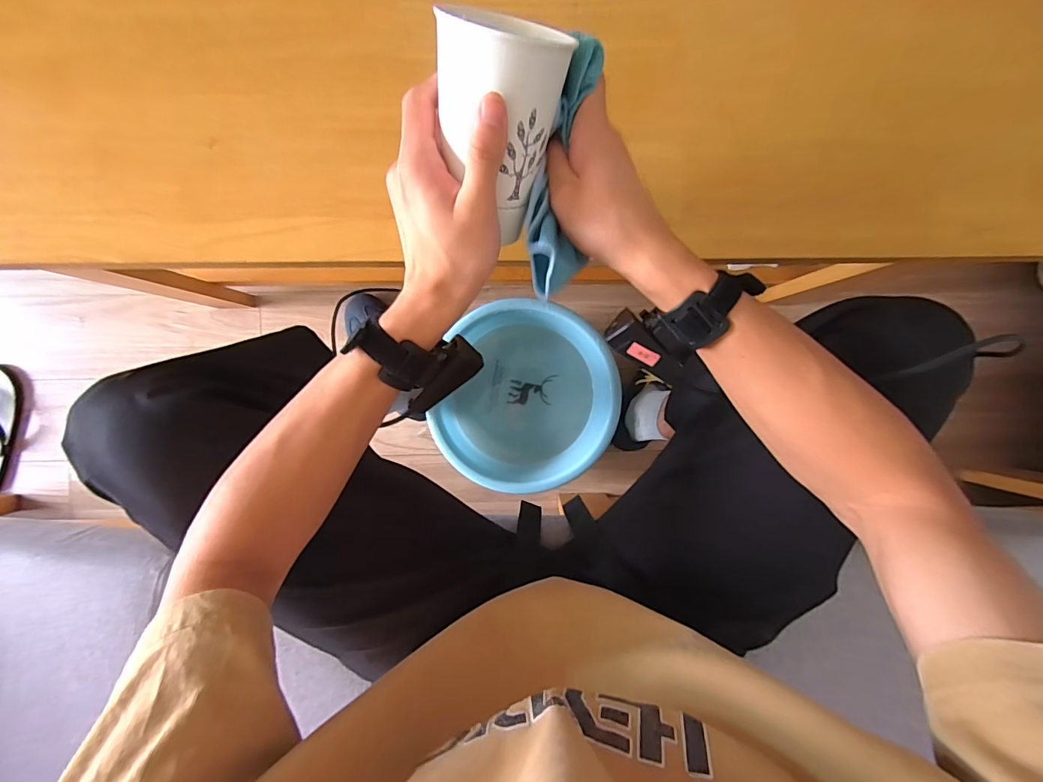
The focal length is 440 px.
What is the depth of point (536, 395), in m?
0.749
